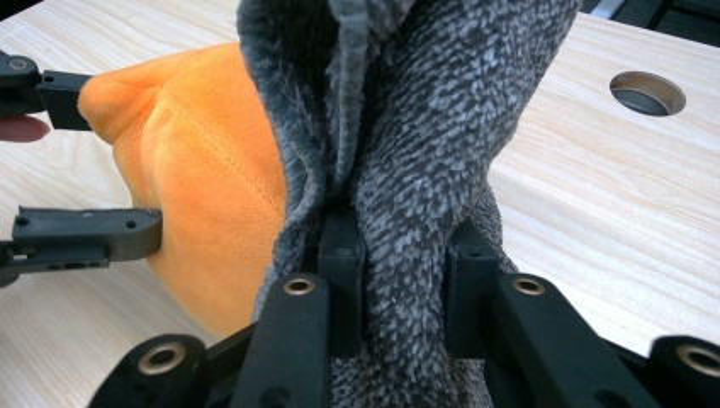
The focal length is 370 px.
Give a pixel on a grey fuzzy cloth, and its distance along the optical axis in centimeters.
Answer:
(442, 128), 7.1 centimeters

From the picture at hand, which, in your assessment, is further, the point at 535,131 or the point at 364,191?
the point at 535,131

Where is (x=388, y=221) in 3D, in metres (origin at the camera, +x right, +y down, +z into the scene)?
(0.006, 0.004, 0.075)

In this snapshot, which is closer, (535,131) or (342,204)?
(342,204)

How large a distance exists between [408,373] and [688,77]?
13.57 inches

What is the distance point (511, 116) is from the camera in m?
0.074

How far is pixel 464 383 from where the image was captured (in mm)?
81

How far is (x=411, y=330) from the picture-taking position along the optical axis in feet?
0.238

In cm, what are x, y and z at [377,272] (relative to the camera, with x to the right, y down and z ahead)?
(0.4, 1.4, 7.5)

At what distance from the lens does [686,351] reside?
58 millimetres

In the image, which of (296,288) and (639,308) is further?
(639,308)

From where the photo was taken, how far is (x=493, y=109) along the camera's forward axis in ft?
0.234

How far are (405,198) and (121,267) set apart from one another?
205 mm

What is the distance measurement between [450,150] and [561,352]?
0.039 metres

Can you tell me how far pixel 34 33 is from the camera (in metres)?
0.351

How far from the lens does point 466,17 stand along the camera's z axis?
69 mm

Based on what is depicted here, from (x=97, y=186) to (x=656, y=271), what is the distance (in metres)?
0.343

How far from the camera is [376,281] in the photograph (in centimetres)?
7.5
